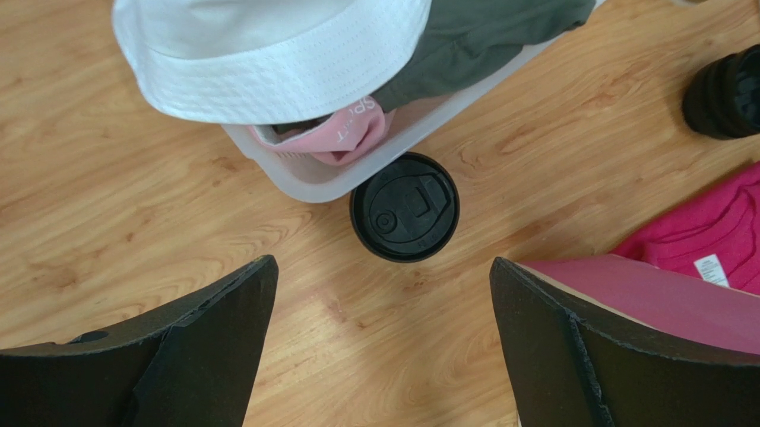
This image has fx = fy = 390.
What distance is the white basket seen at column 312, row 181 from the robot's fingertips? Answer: 6.2 in
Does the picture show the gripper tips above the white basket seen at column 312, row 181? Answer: no
